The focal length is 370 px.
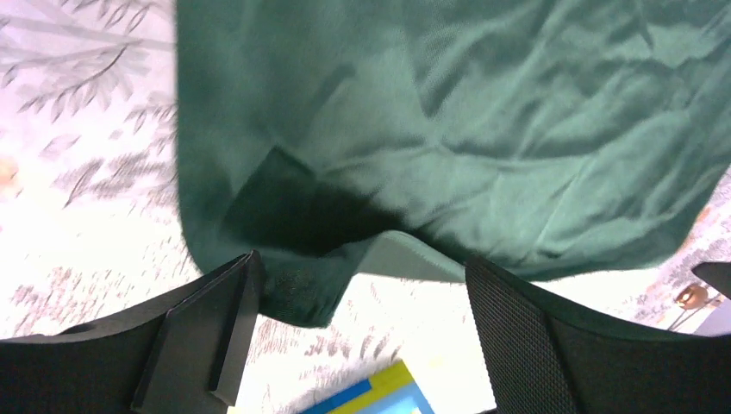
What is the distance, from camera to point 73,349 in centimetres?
5.4

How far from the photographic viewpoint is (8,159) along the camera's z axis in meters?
0.124

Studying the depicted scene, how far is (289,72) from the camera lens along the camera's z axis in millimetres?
146

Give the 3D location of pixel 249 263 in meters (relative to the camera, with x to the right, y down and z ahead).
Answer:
(-0.042, 0.019, 0.132)

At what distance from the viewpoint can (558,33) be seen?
0.627ft

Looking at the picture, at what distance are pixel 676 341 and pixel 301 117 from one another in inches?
5.59

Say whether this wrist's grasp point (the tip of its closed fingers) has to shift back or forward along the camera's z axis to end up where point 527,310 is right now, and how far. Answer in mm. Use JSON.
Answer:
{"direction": "back", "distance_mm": 59}

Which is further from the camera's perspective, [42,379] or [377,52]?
[377,52]

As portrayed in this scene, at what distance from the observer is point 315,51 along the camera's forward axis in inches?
5.77

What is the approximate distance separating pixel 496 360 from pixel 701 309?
687 millimetres

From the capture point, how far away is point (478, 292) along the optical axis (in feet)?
0.426

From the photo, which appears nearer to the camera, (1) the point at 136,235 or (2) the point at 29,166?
(2) the point at 29,166

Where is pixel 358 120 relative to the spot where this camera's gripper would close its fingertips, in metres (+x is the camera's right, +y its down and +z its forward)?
(-0.002, -0.060, 0.021)

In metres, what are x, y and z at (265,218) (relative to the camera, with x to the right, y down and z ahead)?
(-0.049, 0.004, 0.177)

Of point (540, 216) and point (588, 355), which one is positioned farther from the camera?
point (540, 216)

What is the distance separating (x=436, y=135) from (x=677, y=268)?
45.0 cm

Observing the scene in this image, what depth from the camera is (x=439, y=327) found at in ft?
0.965

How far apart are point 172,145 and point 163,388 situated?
0.097 m

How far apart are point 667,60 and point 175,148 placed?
0.296 m

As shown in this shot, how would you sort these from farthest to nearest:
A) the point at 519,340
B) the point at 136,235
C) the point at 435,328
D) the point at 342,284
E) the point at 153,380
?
the point at 435,328 > the point at 342,284 > the point at 136,235 > the point at 519,340 > the point at 153,380

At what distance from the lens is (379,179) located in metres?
0.193

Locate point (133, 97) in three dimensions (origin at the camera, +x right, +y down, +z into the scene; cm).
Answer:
(-8.3, -4.0, 13.0)

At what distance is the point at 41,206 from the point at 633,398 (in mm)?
182

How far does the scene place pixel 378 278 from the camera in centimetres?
23.3

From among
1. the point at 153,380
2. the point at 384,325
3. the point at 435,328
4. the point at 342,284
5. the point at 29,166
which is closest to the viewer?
the point at 153,380

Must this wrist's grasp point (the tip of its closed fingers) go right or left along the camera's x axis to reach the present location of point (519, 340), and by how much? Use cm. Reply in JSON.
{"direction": "right", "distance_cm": 4.2}

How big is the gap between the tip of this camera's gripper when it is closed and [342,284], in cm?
6.8
